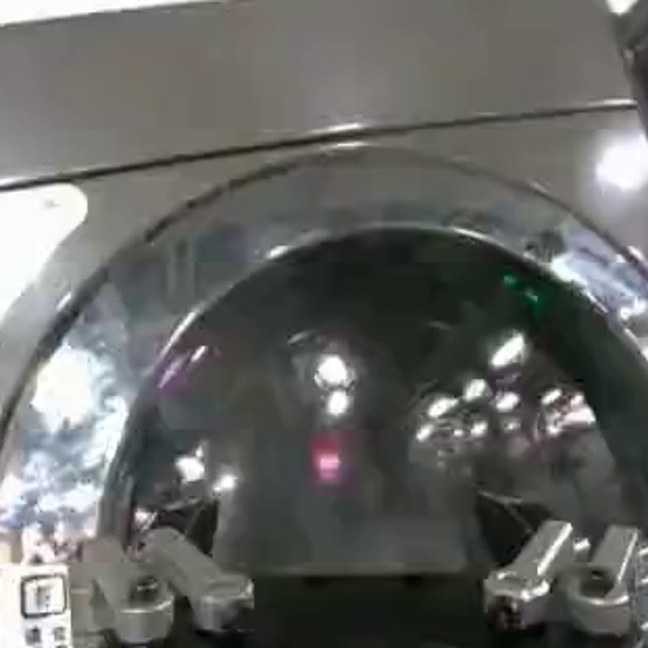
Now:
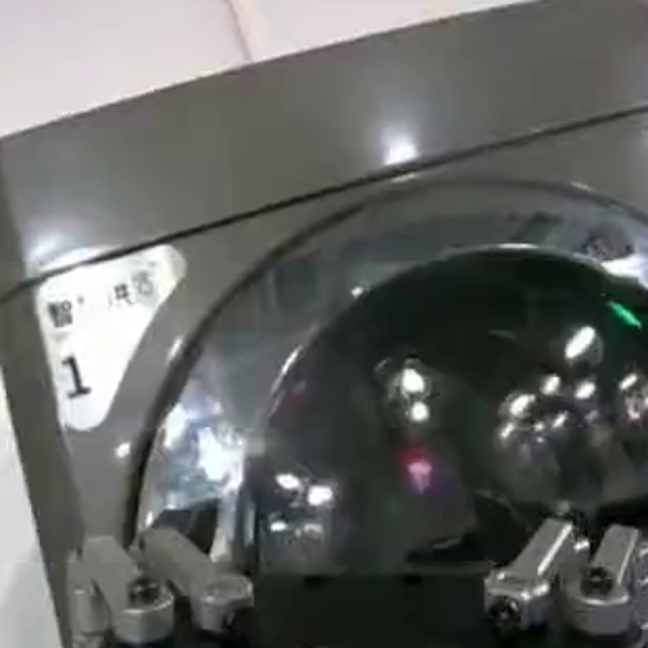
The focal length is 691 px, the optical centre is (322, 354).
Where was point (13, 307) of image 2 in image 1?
out of view
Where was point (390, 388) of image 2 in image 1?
[303, 368]
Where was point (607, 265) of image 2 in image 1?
[542, 264]
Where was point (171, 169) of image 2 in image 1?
[83, 102]
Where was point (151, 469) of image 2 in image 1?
[14, 428]
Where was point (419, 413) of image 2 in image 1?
[337, 403]
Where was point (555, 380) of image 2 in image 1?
[480, 384]
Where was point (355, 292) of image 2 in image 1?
[273, 257]
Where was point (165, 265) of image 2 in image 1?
[63, 206]
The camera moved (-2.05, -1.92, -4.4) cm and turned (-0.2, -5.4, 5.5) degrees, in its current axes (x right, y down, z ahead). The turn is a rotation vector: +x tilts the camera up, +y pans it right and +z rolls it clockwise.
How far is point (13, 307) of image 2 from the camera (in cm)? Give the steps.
Match in image 1: out of view, so can't triangulate
Depth: about 51.8 cm
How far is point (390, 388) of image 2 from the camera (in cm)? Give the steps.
Match in image 1: (303, 368)
Lens distortion: small
Corrected for the turn = (303, 368) rotated by (0.2, 5.4, -5.5) degrees = (369, 364)
Disparity in y = 364 - 388 = -24 px
Pixels from centre = 364 - 354 = 10 px
Depth = (focal length * move down - pixels from centre * move ahead) / disparity = (691 * (-1.92) - 10 * (-4.4)) / (-24) = (-1326.72 - (-44)) / (-24) = -1282.72 / (-24) = 53.4 cm
